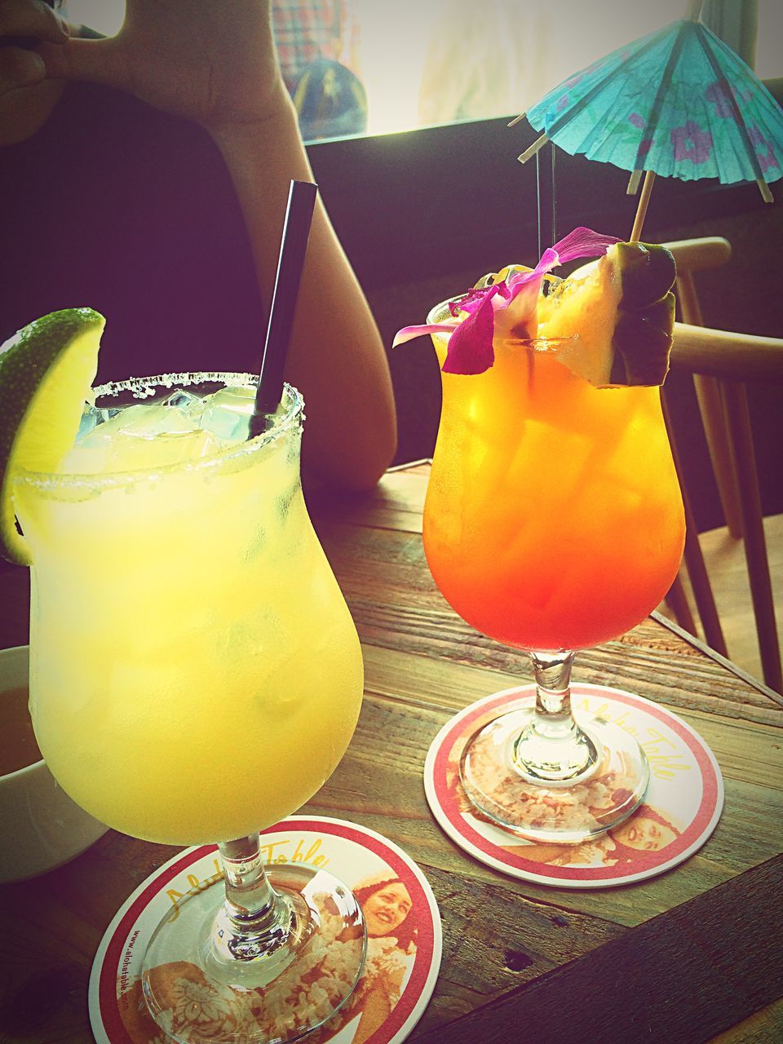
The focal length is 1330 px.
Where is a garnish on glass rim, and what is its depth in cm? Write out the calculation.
Pixel: (504, 307)
Endpoints: (394, 347), (603, 234)
Size in the image = sqrt((603 - 394)**2 + (347 - 234)**2) = 238 px
Physical size ~ 7.3 cm
Depth = focal length * physical size / size in the image = 1330 * 7.3 / 238 = 40.8 cm
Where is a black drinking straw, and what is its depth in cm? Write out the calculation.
Pixel: (283, 302)
Endpoints: (258, 433), (304, 183)
Size in the image = sqrt((304 - 258)**2 + (433 - 183)**2) = 254 px
Physical size ~ 7.3 cm
Depth = focal length * physical size / size in the image = 1330 * 7.3 / 254 = 38.2 cm
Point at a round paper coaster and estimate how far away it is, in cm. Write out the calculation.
Pixel: (606, 853)
Endpoints: (426, 793), (723, 798)
Size in the image = sqrt((723 - 426)**2 + (798 - 793)**2) = 297 px
Physical size ~ 9.6 cm
Depth = focal length * physical size / size in the image = 1330 * 9.6 / 297 = 43.0 cm
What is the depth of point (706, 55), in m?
0.467
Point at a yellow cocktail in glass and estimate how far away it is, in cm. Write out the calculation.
Pixel: (197, 666)
Endpoints: (145, 379), (265, 1037)
Size in the image = sqrt((265 - 145)**2 + (1037 - 379)**2) = 669 px
Physical size ~ 18.3 cm
Depth = focal length * physical size / size in the image = 1330 * 18.3 / 669 = 36.4 cm
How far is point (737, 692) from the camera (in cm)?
47.0
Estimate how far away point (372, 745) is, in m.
0.466
